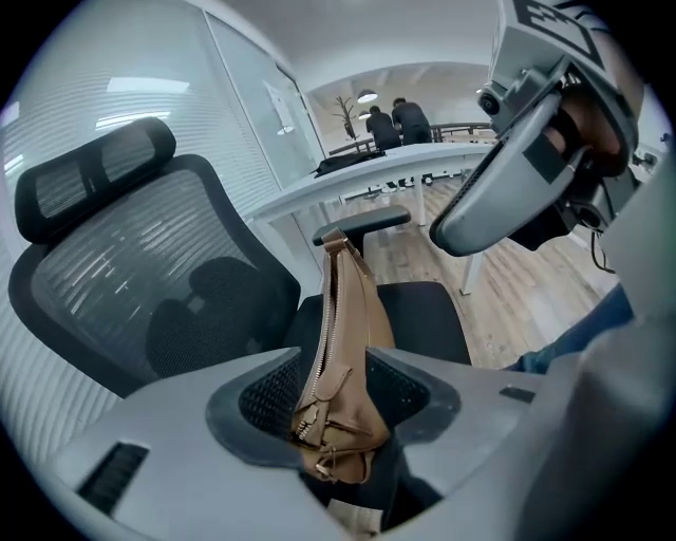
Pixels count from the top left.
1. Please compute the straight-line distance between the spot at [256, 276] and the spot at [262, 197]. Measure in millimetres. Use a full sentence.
distance from the spot at [256, 276] to the spot at [262, 197] is roughly 576 millimetres
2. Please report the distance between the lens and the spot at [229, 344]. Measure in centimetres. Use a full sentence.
The z-distance from the camera to the spot at [229, 344] is 27.4 centimetres.
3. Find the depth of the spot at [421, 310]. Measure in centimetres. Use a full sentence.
The distance from the camera to the spot at [421, 310] is 35.3 centimetres.
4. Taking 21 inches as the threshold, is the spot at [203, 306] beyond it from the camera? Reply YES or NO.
NO
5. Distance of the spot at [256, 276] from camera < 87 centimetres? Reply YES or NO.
YES
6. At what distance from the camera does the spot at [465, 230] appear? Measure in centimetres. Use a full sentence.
The camera sees the spot at [465, 230] at a depth of 6.5 centimetres.
